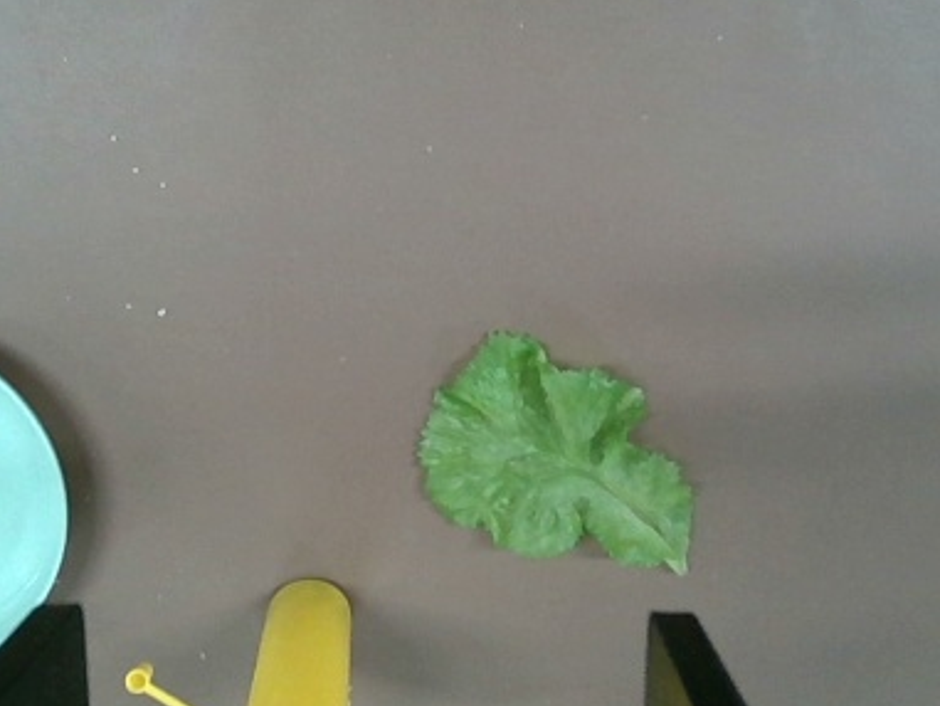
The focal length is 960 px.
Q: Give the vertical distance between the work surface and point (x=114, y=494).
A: It's 0.0 cm up.
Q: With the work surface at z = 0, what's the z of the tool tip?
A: I'd estimate 35.8 cm.
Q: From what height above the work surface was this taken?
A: The camera is at 51.0 cm.
